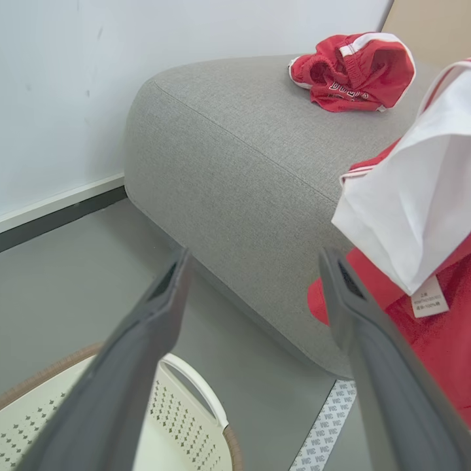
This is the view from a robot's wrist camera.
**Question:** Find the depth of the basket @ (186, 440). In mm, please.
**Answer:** The basket @ (186, 440) sits about 409 mm away.

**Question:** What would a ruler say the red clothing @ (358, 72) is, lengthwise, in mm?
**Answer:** I'd put the red clothing @ (358, 72) at 177 mm.

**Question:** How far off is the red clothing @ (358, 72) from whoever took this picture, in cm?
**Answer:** Estimated at 44.4 cm.

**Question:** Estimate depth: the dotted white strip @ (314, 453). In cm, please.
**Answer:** Maybe 47.2 cm.

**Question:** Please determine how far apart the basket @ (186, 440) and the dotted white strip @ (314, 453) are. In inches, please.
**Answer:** About 7.8 in apart.

